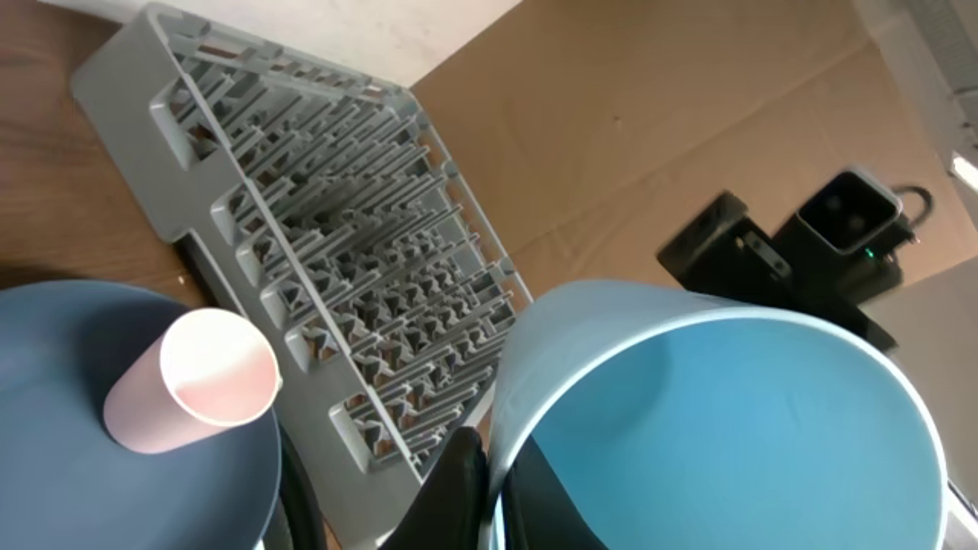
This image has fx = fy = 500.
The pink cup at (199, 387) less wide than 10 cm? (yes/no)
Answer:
Yes
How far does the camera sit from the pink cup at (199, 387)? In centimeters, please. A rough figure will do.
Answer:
29 cm
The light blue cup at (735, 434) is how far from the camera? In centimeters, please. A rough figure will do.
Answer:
14 cm
